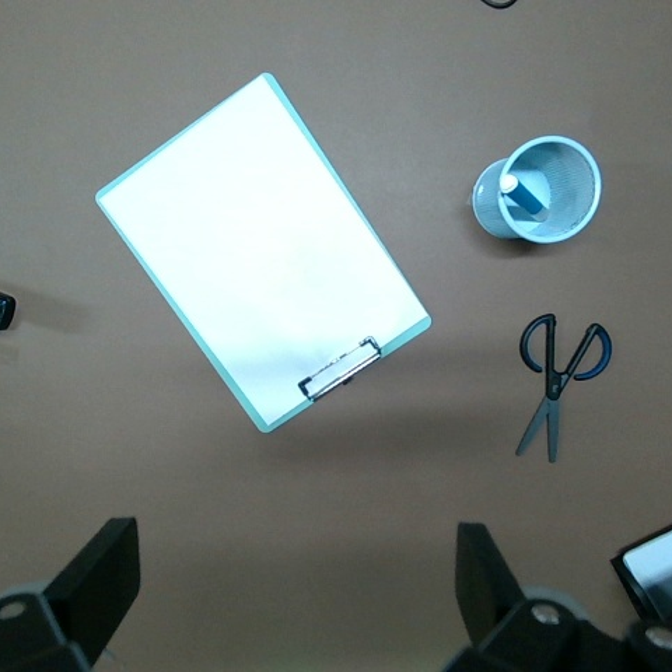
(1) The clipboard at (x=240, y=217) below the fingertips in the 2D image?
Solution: no
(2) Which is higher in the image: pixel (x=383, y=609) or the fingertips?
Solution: the fingertips
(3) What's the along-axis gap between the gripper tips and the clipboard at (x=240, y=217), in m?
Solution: 0.418 m
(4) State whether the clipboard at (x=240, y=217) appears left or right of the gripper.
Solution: left
